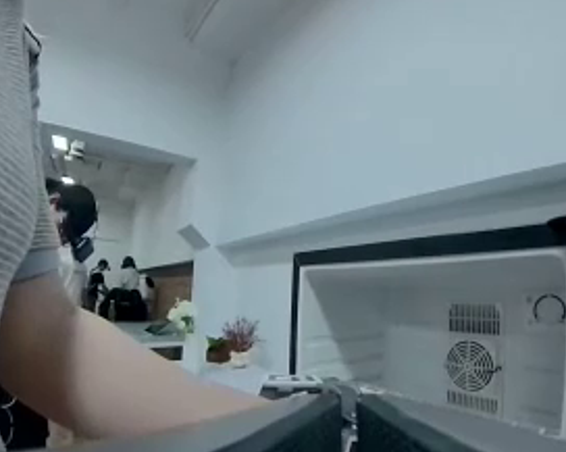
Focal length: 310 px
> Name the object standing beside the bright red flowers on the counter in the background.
The flowers at the left end of the plants on the counter are white, not bright red, and a smaller reddish plant stands to their right.
> Report the depth value at the point at (502, 192).
The camera is 0.76 m from the point at (502, 192).
> depth from camera for the point at (275, 92)
It's roughly 1.83 m from the lens.
> Which of the two, the point at (479, 105) or the open fridge located at (456, 323), is further from the camera?
The farther one is the point at (479, 105).
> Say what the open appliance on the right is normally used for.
Keeping food and drinks cold
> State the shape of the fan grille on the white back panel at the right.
Round
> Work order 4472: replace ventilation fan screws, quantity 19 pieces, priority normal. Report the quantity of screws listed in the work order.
The work order lists 19 pieces.
